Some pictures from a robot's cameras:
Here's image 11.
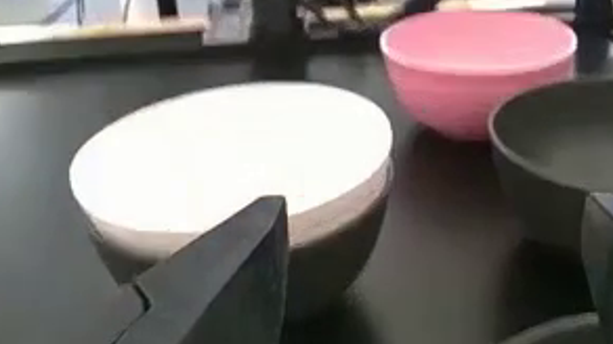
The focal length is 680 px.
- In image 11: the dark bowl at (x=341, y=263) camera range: 12.3 inches
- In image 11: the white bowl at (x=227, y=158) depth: 14.8 inches
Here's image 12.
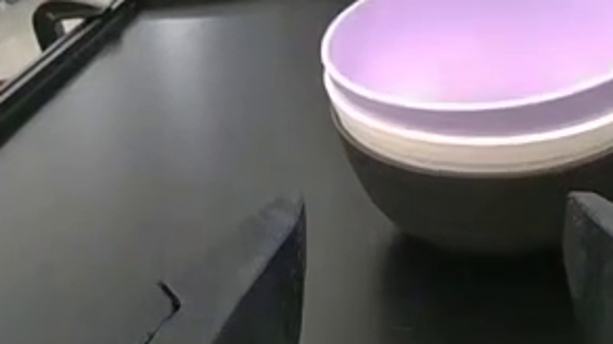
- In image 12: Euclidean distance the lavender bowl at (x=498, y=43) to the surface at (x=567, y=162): 4.4 inches
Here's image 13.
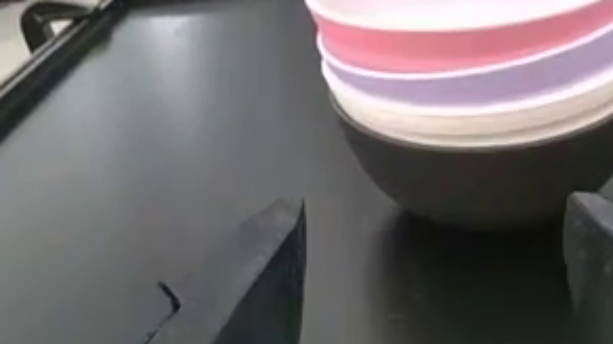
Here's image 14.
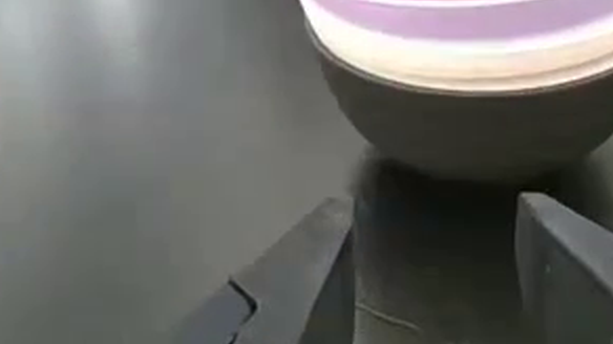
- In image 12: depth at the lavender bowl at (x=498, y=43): 13.1 inches
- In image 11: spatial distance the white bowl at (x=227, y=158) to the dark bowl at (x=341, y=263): 3.8 inches
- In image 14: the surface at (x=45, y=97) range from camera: 16.8 inches
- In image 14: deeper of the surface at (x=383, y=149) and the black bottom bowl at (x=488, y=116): the surface at (x=383, y=149)
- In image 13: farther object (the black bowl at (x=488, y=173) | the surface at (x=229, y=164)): the surface at (x=229, y=164)
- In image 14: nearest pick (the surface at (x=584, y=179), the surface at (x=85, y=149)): the surface at (x=584, y=179)
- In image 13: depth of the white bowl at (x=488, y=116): 9.3 inches
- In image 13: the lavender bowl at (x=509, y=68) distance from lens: 9.0 inches
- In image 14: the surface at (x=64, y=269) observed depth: 12.2 inches
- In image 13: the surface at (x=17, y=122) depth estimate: 22.1 inches
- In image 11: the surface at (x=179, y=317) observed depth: 2.7 inches
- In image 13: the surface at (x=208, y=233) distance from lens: 15.2 inches
